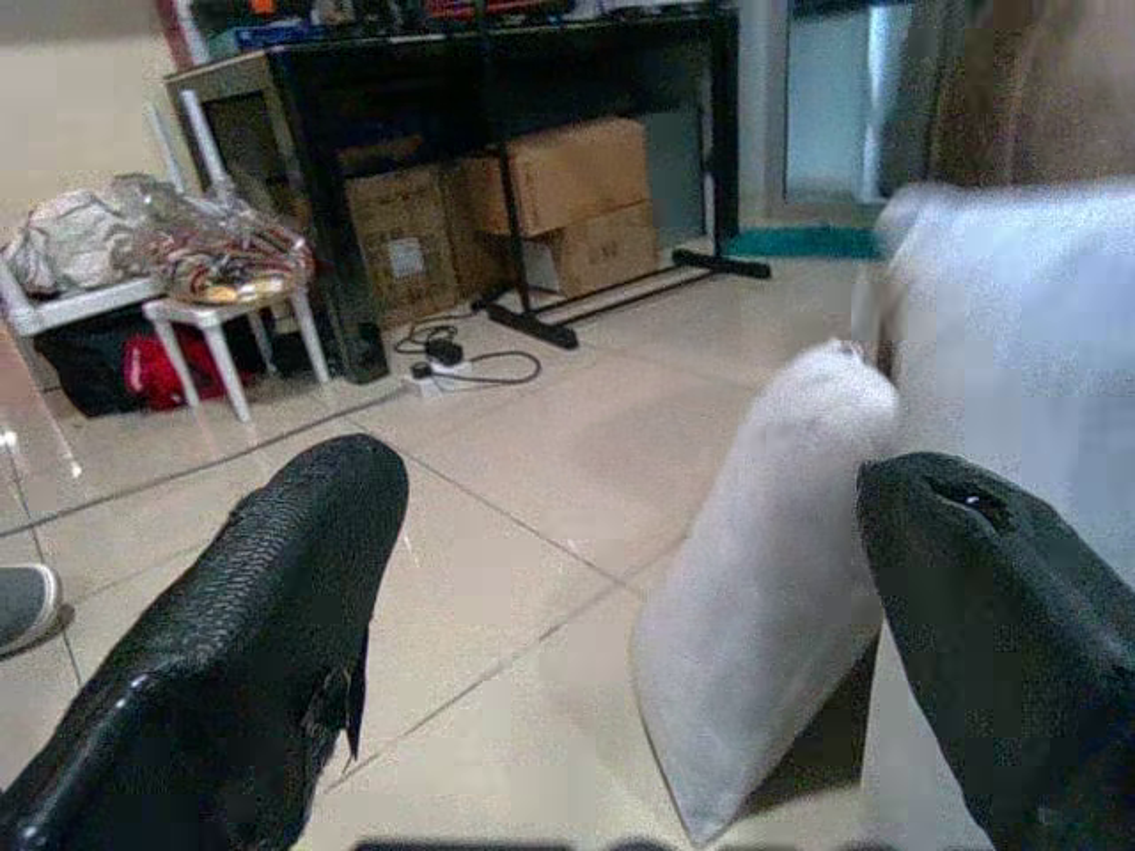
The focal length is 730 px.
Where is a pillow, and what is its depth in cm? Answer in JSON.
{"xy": [763, 616], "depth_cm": 57.4}
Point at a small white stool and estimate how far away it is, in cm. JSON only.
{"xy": [164, 311], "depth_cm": 146.4}
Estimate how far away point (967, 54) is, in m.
0.683
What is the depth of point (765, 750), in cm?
59.7
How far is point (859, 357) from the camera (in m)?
0.637
